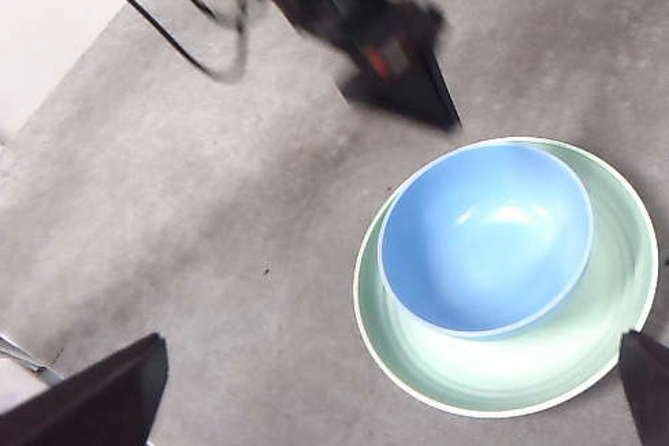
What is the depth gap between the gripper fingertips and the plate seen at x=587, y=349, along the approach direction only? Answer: 20.6 cm
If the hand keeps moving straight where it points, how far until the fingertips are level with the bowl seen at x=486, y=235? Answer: 30.0 cm
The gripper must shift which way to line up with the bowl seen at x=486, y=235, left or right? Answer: right
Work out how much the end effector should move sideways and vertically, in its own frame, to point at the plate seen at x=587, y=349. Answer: right 11.5 cm; down 14.2 cm
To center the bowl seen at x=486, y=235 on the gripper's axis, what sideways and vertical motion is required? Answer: right 6.7 cm; down 11.0 cm
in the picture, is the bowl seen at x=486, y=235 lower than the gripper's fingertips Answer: no
